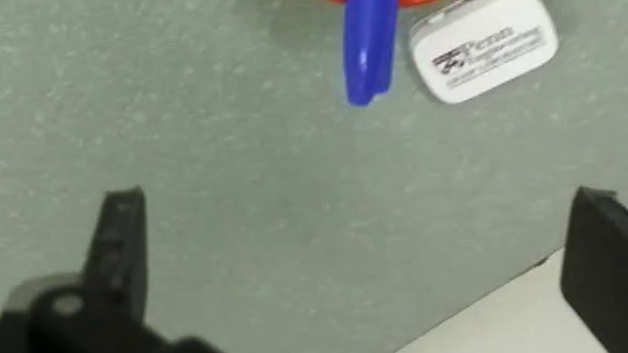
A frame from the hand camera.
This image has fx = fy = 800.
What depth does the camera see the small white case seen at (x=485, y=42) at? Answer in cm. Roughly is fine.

Approx. 37cm.

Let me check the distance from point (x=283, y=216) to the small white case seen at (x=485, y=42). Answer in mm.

Approx. 155mm.

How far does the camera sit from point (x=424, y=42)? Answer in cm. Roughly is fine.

Approx. 36cm.

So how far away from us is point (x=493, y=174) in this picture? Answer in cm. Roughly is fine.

Approx. 46cm.

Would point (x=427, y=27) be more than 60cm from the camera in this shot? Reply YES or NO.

NO.

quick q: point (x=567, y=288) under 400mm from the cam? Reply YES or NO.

YES.

